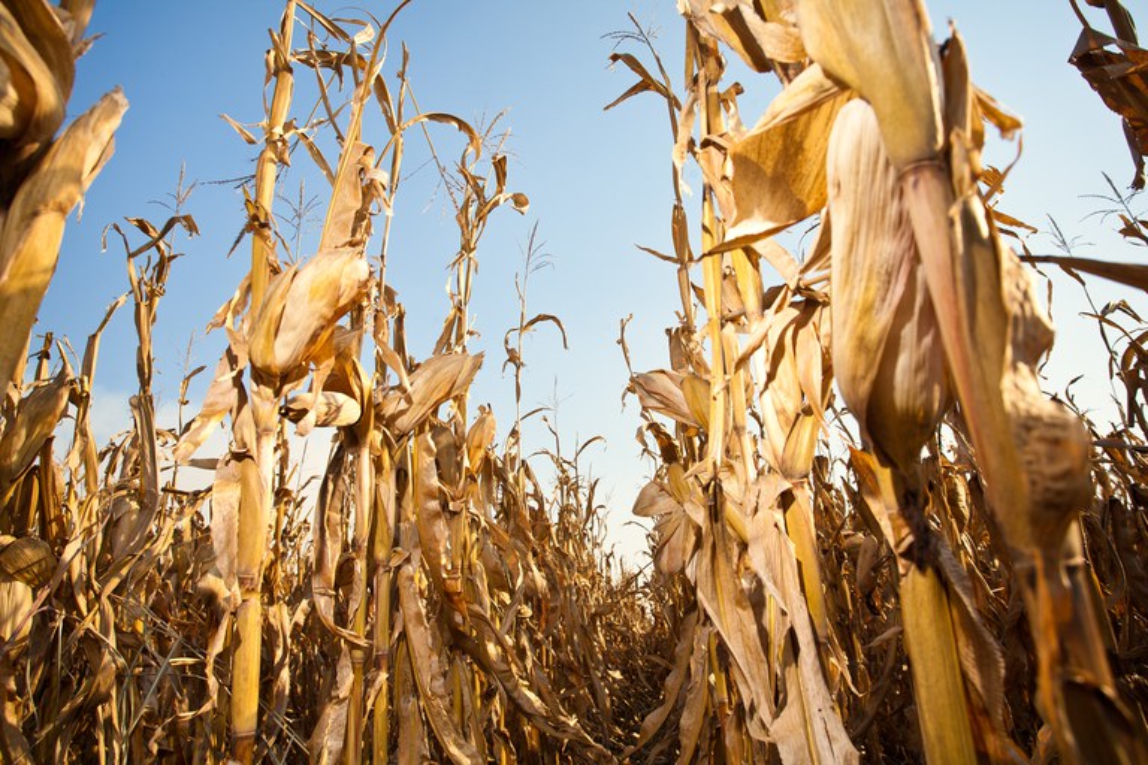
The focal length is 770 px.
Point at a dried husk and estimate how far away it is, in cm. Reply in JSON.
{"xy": [879, 298], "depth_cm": 46.0}
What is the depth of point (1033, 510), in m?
0.36
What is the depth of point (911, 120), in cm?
42.7
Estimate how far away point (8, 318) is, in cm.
46.9
